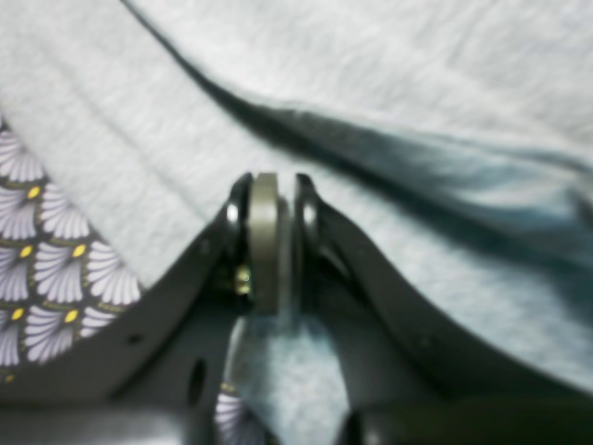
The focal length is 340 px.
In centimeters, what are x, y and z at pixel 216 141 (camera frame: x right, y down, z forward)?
(-3.1, -3.1, 12.8)

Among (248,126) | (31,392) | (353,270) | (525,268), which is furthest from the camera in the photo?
(248,126)

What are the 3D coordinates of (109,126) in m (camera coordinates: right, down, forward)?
(-0.078, -0.040, 0.137)

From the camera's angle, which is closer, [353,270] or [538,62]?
[353,270]

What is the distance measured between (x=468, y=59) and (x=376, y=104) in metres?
0.034

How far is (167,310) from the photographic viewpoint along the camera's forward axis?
63 millimetres

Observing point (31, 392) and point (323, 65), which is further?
point (323, 65)

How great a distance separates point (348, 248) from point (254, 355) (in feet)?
0.186

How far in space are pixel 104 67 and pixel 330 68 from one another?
0.318 feet

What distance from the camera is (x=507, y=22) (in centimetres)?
11.6

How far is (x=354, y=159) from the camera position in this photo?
113 mm

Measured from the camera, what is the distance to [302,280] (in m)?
0.095

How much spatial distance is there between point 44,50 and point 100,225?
0.295ft

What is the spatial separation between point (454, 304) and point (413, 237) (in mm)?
24

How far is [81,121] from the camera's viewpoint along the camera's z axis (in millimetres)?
140

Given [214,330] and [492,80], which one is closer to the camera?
[214,330]

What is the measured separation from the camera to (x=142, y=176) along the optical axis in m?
0.131

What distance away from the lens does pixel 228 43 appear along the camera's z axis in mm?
134

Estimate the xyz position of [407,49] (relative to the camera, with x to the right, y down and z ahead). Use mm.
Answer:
(39, -61, 121)

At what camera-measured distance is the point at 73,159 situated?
0.451 ft

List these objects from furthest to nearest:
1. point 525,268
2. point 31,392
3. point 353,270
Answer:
point 525,268
point 353,270
point 31,392

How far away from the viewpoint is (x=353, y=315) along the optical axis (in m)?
0.076

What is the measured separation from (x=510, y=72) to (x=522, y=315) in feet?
0.256
